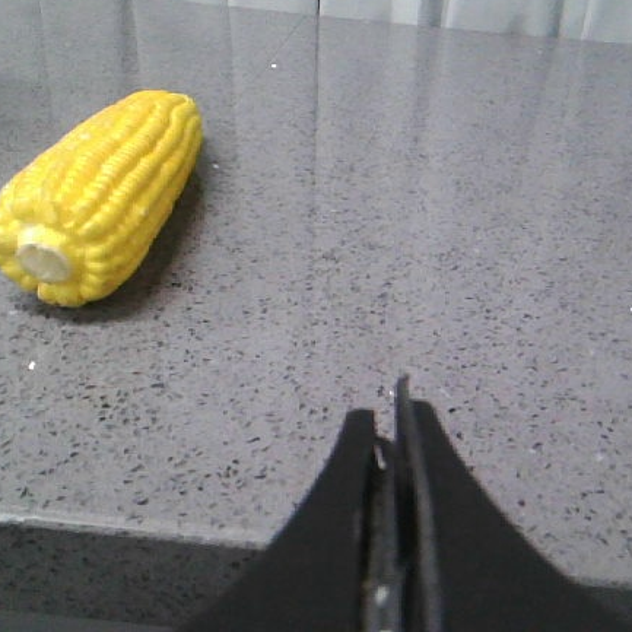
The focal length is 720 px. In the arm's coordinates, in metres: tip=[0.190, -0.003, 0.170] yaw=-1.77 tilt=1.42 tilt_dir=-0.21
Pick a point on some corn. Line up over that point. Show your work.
Corn: pixel (76, 222)
Spot straight below the gripper: below the image
Gap right in the image ≈ -0.102 m
Gap up in the image ≈ 0.125 m
Image right, in the arm's axes = (cos(yaw), sin(yaw)) = (cos(-1.77), sin(-1.77)) = (-0.198, -0.980)
Image up, in the arm's axes = (-sin(yaw), cos(yaw)) = (0.980, -0.198)
Move = gap right × image right + gap up × image up = -0.102 × (-0.198, -0.980) + 0.125 × (0.980, -0.198) = (0.143, 0.075) m
New position = tip + move = (0.190, -0.003) + (0.143, 0.075) = (0.333, 0.072) m
Distance to move = √(0.143² + 0.075²) = 0.161 m
Lined up before moving (within 0.02 m)? 0.161 ≥ 0.02, so no
